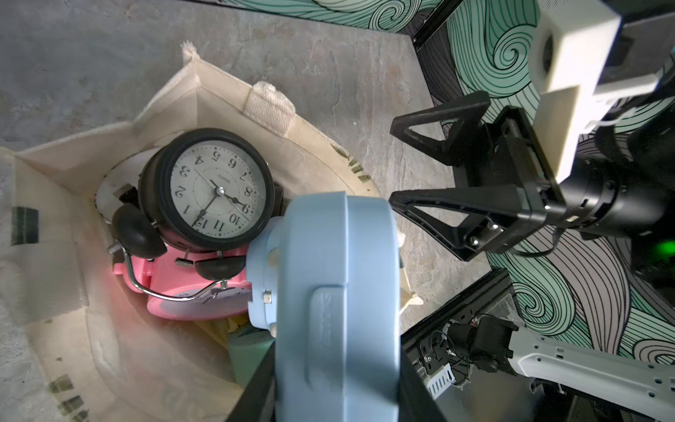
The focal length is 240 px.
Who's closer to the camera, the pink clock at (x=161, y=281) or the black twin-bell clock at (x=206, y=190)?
the black twin-bell clock
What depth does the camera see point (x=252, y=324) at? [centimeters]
about 20.1 cm
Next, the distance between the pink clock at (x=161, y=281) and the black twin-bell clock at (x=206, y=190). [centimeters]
about 9.0 cm
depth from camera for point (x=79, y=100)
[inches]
about 13.4 in
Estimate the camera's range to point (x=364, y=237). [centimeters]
about 8.2 cm
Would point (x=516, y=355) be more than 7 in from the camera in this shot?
yes
